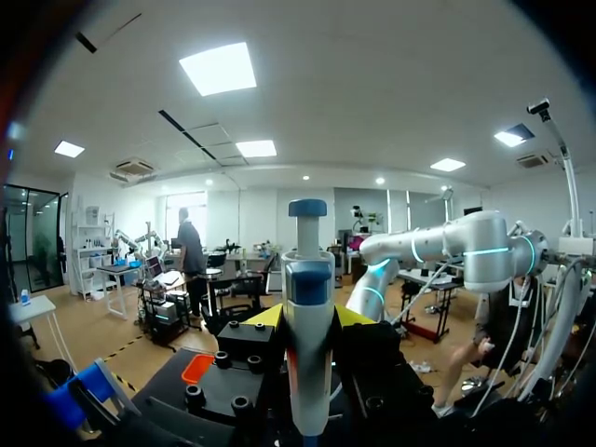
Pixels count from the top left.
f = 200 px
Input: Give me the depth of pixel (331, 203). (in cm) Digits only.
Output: 527.7
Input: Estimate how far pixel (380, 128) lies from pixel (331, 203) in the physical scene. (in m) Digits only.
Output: 3.082
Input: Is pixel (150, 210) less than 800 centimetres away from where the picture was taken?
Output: yes
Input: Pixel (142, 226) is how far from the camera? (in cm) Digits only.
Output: 412.9
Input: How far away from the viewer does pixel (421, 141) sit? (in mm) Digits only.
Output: 2461
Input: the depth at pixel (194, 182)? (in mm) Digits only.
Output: 4058
